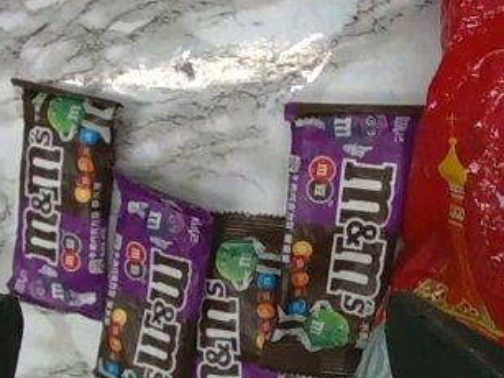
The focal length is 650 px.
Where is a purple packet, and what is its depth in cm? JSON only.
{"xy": [69, 127], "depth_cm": 32.2}
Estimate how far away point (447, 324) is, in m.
0.119
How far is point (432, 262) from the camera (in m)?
0.270
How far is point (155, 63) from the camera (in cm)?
32.1
